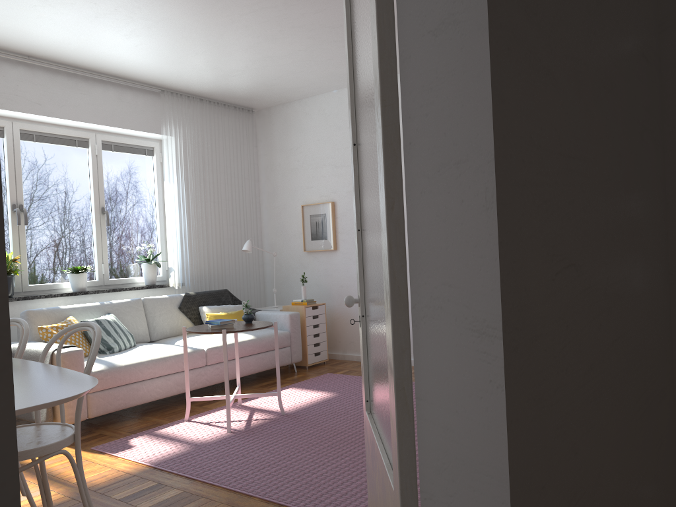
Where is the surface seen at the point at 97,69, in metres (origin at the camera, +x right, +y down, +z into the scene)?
(-2.15, -1.74, 5.23)

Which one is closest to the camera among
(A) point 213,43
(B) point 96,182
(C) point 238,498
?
(C) point 238,498

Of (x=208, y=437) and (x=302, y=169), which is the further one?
(x=302, y=169)

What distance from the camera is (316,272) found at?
21.5 ft

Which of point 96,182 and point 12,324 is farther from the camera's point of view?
point 96,182

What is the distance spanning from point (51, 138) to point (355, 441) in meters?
3.86

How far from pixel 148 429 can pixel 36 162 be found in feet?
8.77

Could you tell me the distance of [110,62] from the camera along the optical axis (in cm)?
507

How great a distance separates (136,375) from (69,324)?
699 millimetres

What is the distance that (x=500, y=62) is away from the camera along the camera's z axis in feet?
1.91

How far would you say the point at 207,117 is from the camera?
6298mm

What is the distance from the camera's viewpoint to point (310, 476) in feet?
9.90

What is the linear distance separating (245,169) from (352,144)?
5.90 metres

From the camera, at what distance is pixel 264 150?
694 centimetres

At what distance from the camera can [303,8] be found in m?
4.17

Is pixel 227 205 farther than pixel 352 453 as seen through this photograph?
Yes

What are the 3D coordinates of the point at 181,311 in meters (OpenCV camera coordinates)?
(-1.48, 0.45, 5.54)

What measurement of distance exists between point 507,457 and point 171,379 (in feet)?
14.1

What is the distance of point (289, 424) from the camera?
3972 mm

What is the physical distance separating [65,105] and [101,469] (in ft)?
10.8

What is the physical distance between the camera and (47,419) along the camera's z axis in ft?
12.8

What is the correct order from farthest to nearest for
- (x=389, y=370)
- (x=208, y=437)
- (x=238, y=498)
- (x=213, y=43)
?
(x=213, y=43), (x=208, y=437), (x=238, y=498), (x=389, y=370)

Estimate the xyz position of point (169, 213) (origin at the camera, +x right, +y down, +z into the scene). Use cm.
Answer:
(-169, -51, 589)
